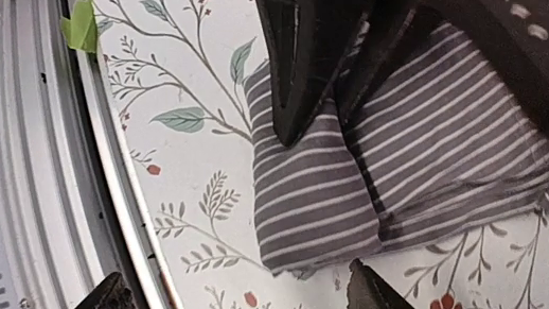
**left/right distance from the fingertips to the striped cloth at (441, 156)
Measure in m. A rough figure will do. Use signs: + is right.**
+0.09

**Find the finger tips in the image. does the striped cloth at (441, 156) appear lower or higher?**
higher

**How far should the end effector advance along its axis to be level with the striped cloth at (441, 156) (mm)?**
52

